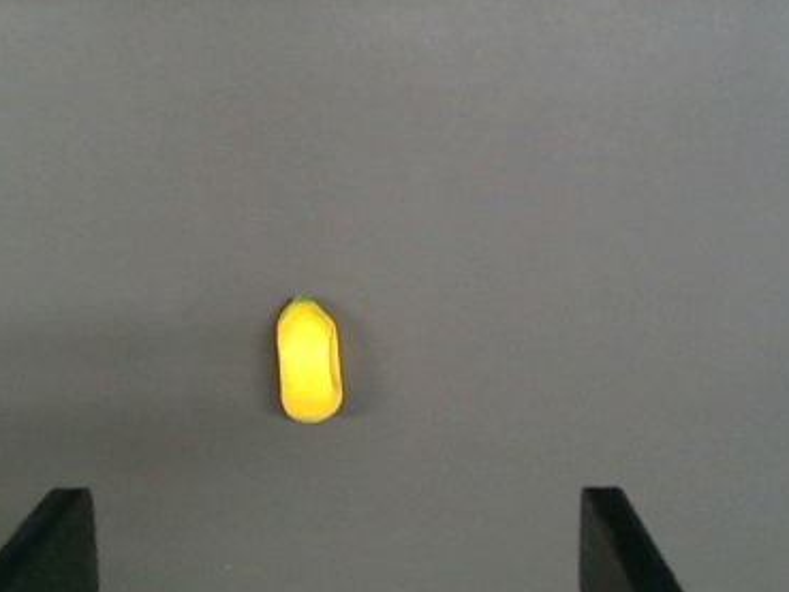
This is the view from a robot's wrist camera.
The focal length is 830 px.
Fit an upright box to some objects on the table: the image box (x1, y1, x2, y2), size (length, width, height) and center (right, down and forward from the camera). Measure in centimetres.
yellow object: [276, 299, 342, 423]; [8.0, 4.1, 4.7]; [-6.0, 4.3, 58.3] cm

